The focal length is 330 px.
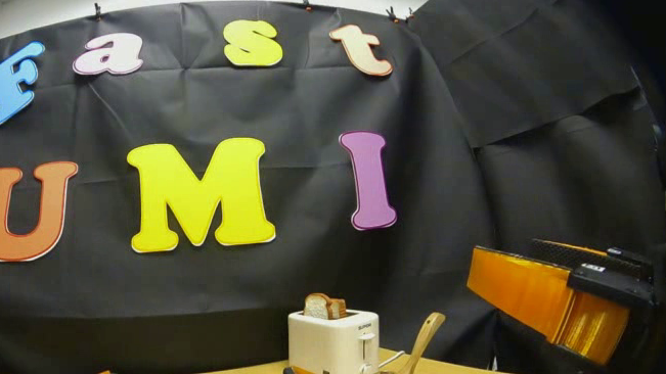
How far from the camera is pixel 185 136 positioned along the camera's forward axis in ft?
2.465

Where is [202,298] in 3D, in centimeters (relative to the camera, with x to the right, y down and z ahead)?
(-28.1, 28.3, 63.3)

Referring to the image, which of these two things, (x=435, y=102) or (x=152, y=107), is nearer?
(x=152, y=107)

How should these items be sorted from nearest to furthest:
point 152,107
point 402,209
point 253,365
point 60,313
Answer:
point 60,313
point 253,365
point 152,107
point 402,209

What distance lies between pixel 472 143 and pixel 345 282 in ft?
2.213

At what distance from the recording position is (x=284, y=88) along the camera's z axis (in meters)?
0.903

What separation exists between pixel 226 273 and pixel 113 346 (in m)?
0.337

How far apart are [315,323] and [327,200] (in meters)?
0.340

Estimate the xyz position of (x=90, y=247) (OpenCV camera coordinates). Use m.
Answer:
(-0.545, 0.148, 0.572)

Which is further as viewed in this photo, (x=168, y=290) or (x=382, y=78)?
(x=382, y=78)

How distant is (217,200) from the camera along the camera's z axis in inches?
28.42

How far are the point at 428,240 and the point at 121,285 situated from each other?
2.611ft

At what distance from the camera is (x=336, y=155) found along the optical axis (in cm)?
85.2

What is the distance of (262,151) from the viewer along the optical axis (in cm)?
80.0

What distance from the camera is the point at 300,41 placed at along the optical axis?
0.986m

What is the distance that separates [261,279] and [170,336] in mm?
261

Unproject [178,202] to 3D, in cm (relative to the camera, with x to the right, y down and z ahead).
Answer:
(-35.7, 3.7, 69.1)

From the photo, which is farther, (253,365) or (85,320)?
(253,365)

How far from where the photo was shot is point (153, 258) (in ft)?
2.053

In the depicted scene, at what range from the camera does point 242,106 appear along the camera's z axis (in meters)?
0.838

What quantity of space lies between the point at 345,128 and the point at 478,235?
1.621 ft

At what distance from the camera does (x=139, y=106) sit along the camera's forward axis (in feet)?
2.420

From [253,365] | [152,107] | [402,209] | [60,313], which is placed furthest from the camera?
[402,209]
